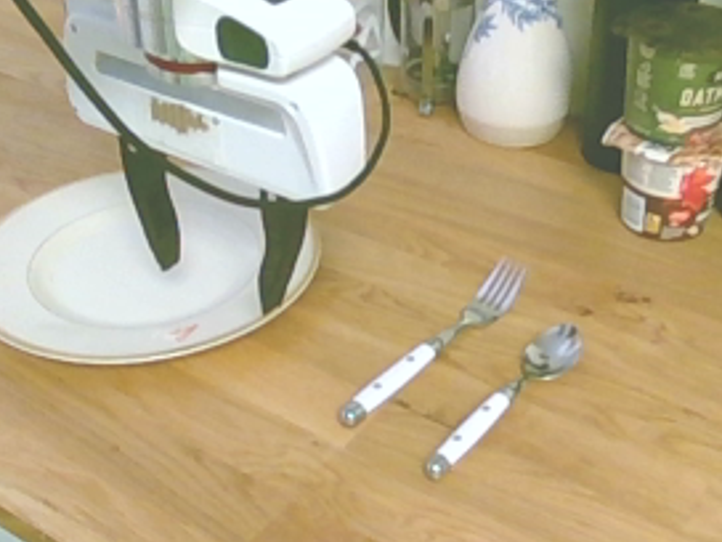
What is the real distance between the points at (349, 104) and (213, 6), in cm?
8.6
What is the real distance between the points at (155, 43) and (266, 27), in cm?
6.5
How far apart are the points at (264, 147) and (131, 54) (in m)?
0.098
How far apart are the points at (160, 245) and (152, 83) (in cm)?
11.9
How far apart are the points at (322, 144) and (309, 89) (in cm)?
2.9
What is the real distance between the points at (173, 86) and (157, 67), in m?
0.024
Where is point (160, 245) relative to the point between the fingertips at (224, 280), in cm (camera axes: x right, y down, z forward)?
-4.2, -2.3, 0.0
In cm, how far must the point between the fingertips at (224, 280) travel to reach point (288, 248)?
7.1
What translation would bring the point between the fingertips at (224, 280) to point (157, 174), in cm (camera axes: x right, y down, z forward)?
-3.7, -6.4, -3.0
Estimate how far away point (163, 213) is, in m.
0.664
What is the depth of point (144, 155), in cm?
63.7
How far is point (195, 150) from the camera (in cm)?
59.8
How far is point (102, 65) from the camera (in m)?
0.609
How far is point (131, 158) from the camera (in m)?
0.646
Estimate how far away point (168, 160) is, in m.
0.651
